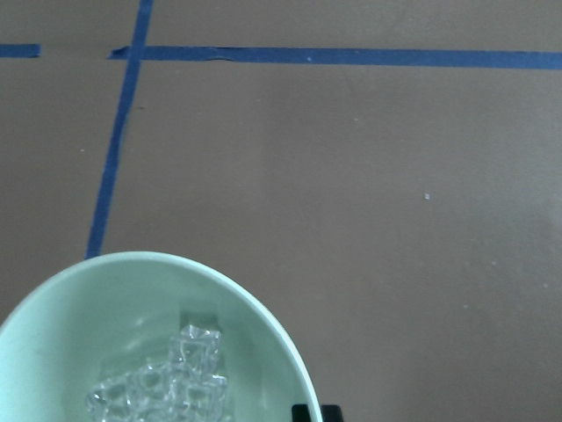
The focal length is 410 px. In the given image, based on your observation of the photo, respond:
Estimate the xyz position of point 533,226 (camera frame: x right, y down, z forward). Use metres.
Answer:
(0.128, 0.009, 0.207)

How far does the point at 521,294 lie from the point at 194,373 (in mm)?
164

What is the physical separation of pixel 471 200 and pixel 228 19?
0.595 feet

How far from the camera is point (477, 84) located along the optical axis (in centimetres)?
22.4

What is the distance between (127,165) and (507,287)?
22.3 centimetres

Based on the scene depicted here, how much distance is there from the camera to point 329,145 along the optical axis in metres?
0.23

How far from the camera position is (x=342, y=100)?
0.770 ft

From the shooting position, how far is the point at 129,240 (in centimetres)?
24.1

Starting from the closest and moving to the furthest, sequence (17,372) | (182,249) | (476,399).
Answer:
(17,372) → (476,399) → (182,249)

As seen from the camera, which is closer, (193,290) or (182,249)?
(193,290)

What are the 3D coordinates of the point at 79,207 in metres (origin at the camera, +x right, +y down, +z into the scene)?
(-0.125, -0.002, 0.251)

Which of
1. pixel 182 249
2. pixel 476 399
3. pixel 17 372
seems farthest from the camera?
pixel 182 249

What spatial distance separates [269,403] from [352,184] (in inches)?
4.71

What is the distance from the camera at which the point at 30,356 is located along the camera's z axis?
171 mm

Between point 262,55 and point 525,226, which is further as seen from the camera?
point 262,55

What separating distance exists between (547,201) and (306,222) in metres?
0.12

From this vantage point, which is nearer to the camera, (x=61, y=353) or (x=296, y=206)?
(x=61, y=353)

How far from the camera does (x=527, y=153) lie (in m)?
0.21

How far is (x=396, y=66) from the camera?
0.23 meters

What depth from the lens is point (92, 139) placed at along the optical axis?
0.26 metres

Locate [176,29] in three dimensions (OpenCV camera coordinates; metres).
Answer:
(-0.068, -0.116, 0.261)

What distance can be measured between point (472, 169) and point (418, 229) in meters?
0.04

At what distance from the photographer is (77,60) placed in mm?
270
